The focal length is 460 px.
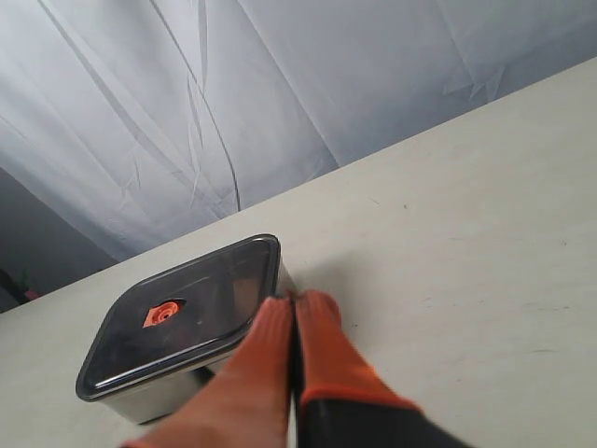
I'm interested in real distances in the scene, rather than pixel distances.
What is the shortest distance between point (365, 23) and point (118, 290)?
0.57 metres

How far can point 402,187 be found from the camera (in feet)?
1.86

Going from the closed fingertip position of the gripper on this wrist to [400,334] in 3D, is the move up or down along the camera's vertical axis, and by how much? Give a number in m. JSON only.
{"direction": "down", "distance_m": 0.074}

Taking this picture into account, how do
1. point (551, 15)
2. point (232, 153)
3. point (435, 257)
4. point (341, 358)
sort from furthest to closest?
point (232, 153) → point (551, 15) → point (435, 257) → point (341, 358)

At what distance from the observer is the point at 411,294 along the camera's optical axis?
1.334 ft

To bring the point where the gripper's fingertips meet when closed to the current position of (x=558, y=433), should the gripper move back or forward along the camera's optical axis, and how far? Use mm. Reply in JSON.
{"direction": "forward", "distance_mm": 141}

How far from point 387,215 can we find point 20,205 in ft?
2.89

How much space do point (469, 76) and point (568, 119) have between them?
18.7 centimetres

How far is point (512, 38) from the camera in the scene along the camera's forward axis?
623 mm

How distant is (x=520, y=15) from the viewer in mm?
604

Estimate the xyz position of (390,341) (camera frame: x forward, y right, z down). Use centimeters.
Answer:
(37.6, 7.6, 11.1)

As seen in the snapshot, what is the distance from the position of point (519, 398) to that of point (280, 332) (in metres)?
0.26

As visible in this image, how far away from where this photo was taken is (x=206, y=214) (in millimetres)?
917

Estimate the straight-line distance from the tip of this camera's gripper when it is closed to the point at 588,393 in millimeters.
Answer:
241

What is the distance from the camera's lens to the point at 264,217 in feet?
2.30

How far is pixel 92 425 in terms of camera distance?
489mm

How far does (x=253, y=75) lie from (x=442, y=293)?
469mm

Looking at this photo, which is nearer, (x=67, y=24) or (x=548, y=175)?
(x=548, y=175)

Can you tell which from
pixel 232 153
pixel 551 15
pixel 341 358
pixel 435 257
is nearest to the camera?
pixel 341 358

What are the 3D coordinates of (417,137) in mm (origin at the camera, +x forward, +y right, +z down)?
(657, 172, -96)

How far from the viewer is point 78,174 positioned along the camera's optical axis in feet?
3.02

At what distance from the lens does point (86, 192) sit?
3.123 ft

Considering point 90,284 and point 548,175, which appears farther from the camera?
point 90,284

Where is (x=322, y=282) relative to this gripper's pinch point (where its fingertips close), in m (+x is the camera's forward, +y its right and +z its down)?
(0.367, 0.027, 0.050)

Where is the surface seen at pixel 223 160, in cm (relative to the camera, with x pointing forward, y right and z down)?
(82.7, -13.3, -8.1)

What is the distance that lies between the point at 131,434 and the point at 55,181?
0.66 meters
